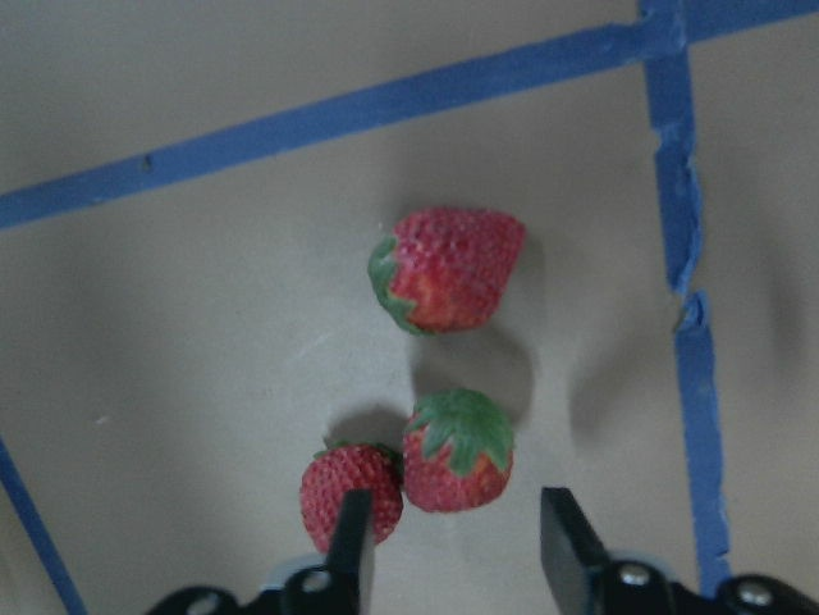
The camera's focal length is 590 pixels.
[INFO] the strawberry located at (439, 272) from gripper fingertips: 71 millimetres
